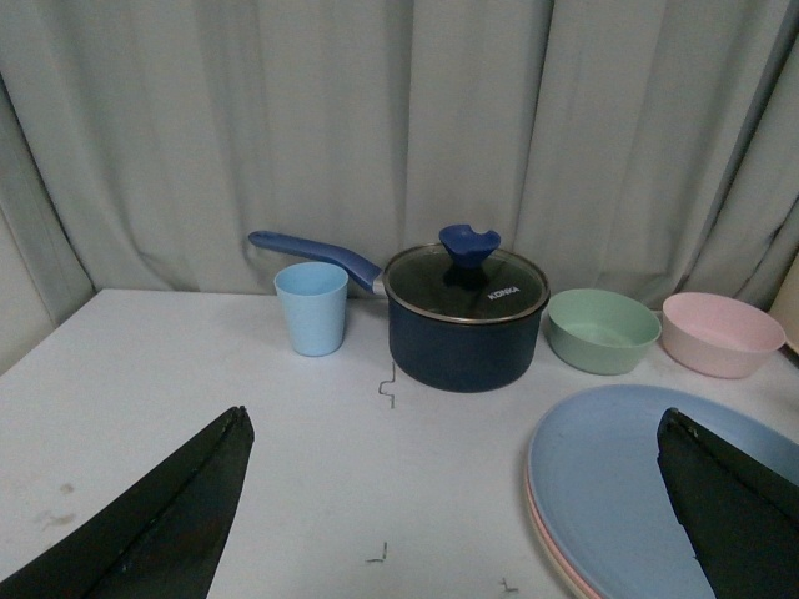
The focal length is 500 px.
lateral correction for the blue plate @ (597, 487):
Right
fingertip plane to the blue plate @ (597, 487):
191 mm
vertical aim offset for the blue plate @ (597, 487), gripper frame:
Down by 251 mm
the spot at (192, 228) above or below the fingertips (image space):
Above
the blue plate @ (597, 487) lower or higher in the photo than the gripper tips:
Lower
